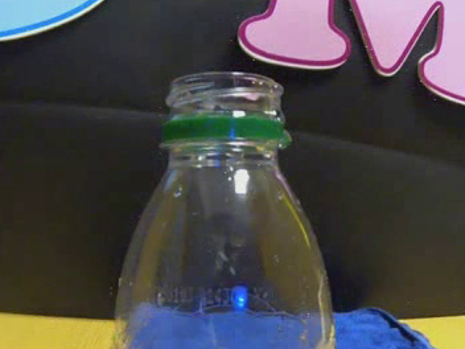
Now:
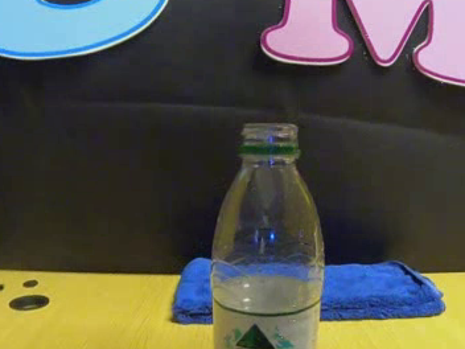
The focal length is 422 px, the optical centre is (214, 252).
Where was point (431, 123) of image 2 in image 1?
[427, 147]
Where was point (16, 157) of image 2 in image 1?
out of view
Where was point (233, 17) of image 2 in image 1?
[206, 3]
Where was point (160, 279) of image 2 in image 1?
[95, 326]
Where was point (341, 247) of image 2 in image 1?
hidden
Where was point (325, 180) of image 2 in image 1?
[303, 212]
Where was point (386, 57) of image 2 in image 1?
[388, 65]
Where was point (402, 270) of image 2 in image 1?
[385, 320]
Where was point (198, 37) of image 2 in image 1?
[159, 24]
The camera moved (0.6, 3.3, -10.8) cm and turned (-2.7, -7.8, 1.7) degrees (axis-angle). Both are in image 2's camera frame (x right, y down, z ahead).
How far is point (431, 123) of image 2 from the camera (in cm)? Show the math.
In image 1: (427, 147)
Lens distortion: too large to triangulate
Estimated depth: about 48.2 cm
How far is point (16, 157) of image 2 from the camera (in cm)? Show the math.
In image 1: out of view, so can't triangulate
Estimated depth: about 48.7 cm
